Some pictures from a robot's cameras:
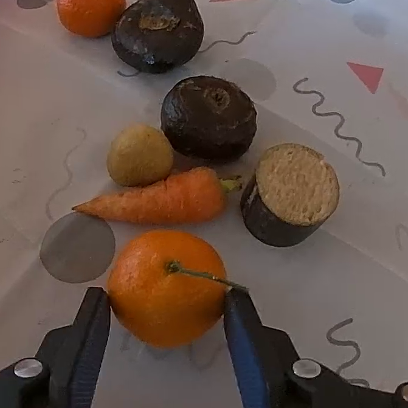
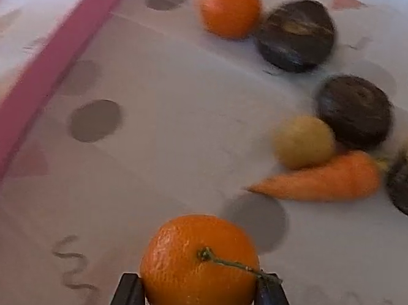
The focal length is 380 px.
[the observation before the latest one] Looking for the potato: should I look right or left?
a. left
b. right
a

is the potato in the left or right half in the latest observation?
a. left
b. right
b

